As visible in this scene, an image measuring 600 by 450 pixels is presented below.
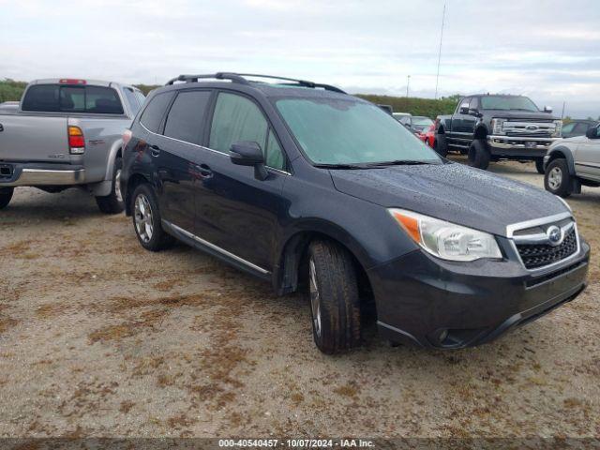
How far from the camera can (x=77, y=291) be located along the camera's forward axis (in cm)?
438

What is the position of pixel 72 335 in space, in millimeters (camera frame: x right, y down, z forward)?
(-1577, 764, 3531)

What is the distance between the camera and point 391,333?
9.52ft

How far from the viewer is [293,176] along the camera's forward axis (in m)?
3.41

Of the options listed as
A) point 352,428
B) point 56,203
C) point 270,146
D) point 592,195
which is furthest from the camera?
point 592,195

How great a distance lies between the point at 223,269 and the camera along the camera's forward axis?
196 inches

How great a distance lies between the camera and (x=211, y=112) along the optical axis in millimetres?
4398

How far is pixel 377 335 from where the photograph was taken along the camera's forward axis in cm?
362

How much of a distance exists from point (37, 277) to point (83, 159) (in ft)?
6.63

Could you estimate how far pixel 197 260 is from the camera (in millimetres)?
5262

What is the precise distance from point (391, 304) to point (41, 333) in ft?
8.02

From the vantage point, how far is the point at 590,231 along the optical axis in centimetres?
685

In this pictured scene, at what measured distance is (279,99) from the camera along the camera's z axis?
388 cm

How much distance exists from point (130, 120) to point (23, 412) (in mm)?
5576

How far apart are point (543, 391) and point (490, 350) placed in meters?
0.48

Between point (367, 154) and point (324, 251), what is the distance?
3.14 ft

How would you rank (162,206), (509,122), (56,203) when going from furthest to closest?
(509,122) → (56,203) → (162,206)

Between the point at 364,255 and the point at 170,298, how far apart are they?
6.64 feet

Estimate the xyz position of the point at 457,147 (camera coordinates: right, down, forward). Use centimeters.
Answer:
(449, -220, 1446)

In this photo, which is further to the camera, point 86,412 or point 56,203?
point 56,203

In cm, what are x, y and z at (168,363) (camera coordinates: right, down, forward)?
(-82, 87, 319)

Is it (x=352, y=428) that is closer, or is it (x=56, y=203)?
(x=352, y=428)

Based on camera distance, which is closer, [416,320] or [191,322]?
[416,320]
